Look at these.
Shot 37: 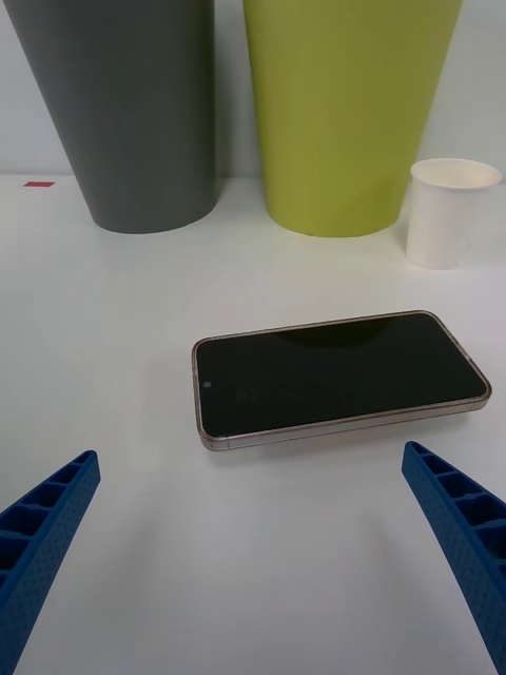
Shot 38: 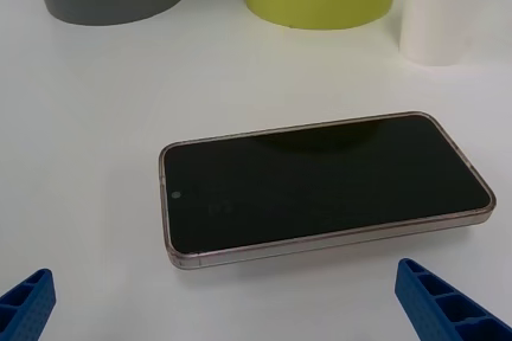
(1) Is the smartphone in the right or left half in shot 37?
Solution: Right.
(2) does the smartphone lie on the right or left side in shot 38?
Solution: Right.
